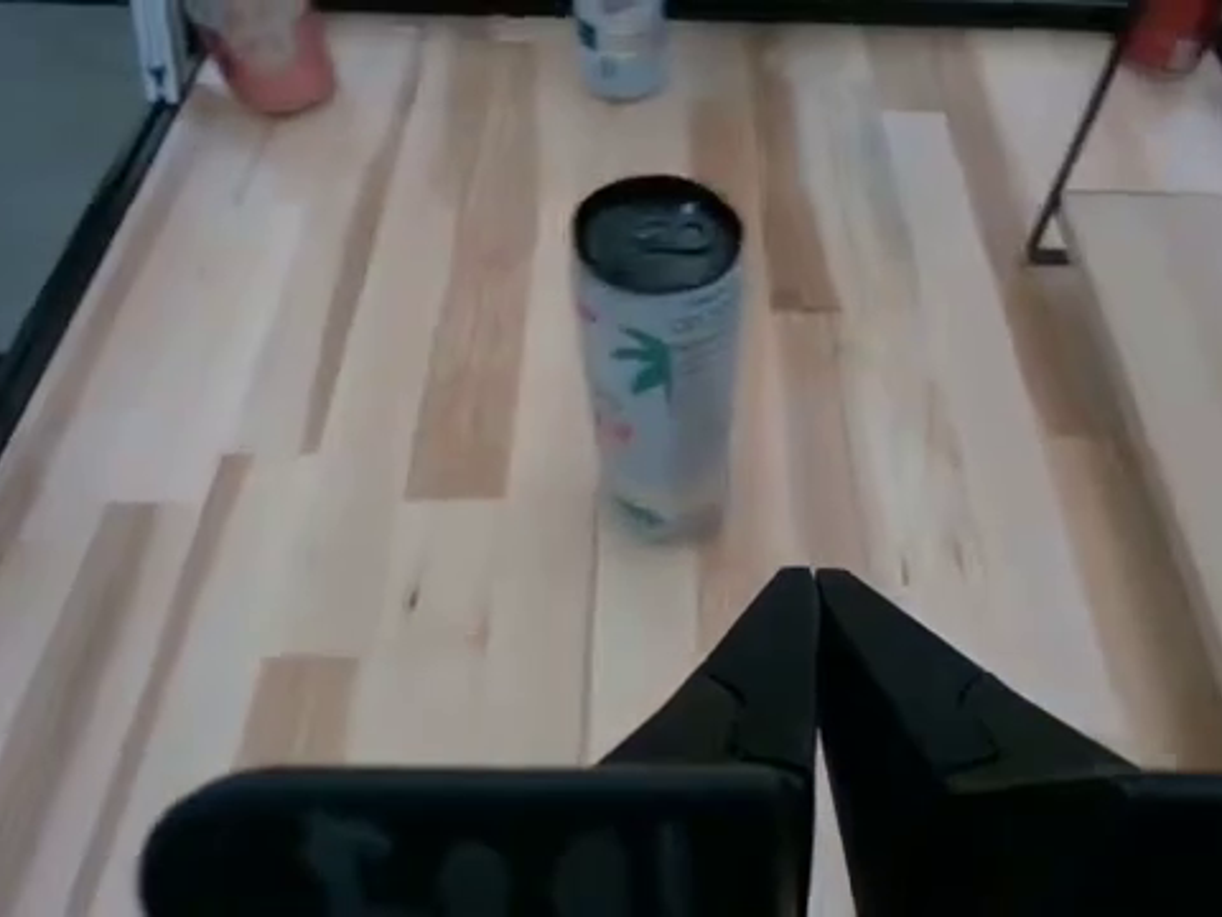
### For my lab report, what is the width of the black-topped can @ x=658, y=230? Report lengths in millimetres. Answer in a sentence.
The width across the black-topped can @ x=658, y=230 works out to 51 mm.

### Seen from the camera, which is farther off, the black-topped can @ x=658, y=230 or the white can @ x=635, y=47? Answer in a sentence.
In this photo, of the black-topped can @ x=658, y=230 and the white can @ x=635, y=47, the more distant one is the white can.

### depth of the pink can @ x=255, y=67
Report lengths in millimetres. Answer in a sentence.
The pink can @ x=255, y=67 appears at a camera distance of 489 mm.

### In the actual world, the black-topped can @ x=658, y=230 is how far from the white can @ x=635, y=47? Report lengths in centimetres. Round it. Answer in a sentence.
The distance of the black-topped can @ x=658, y=230 from the white can @ x=635, y=47 is about 32 cm.

